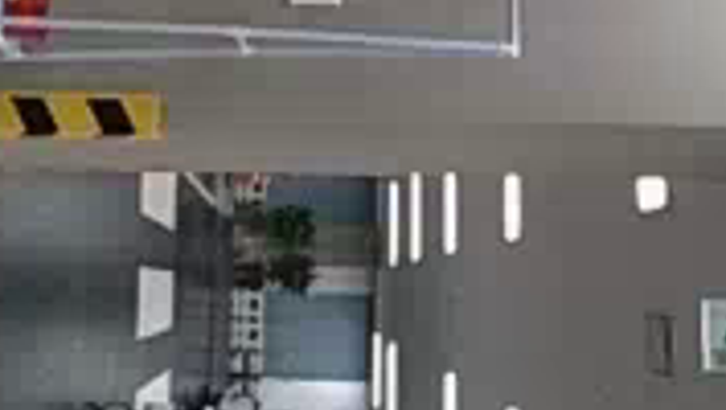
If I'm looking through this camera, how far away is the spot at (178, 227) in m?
8.48

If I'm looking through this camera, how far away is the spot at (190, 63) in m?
2.04

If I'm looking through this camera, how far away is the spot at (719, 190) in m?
3.57

